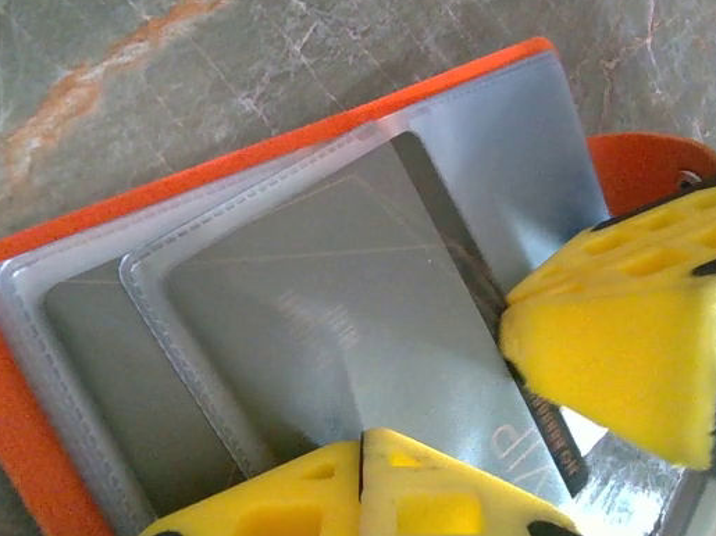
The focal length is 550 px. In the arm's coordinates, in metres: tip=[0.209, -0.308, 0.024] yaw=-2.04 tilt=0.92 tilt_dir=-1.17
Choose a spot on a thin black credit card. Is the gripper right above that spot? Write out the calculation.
Thin black credit card: pixel (460, 239)
Going straight down, the gripper lands at: (319, 453)
Offset right in the picture ≈ 0.022 m
Offset up in the picture ≈ 0.043 m
Picture right, in the arm's axes = (cos(yaw), sin(yaw)) = (cos(-2.04), sin(-2.04)) = (-0.452, -0.892)
Picture up, in the arm's axes = (-sin(yaw), cos(yaw)) = (0.892, -0.452)
Move = offset right * picture right + offset up * picture up = 0.022 * (-0.452, -0.892) + 0.043 * (0.892, -0.452) = (0.028, -0.039) m
Target = tip + move = (0.209, -0.308) + (0.028, -0.039) = (0.237, -0.347) m
Distance to move = sqrt(0.028^2 + (-0.039)^2) = 0.048 m
Lined up (within 0.02 m)? 0.048 >= 0.02, so no
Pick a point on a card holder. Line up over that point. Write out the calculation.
Card holder: pixel (9, 385)
Going straight down, the gripper lands at: (319, 453)
Offset right in the picture ≈ -0.053 m
Offset up in the picture ≈ 0.014 m
Picture right, in the arm's axes = (cos(yaw), sin(yaw)) = (cos(-2.04), sin(-2.04)) = (-0.452, -0.892)
Picture up, in the arm's axes = (-sin(yaw), cos(yaw)) = (0.892, -0.452)
Move = offset right * picture right + offset up * picture up = -0.053 * (-0.452, -0.892) + 0.014 * (0.892, -0.452) = (0.036, 0.041) m
Target = tip + move = (0.209, -0.308) + (0.036, 0.041) = (0.245, -0.267) m
Distance to move = sqrt(0.036^2 + 0.041^2) = 0.055 m
Lined up already (within 0.02 m)? 0.055 >= 0.02, so no
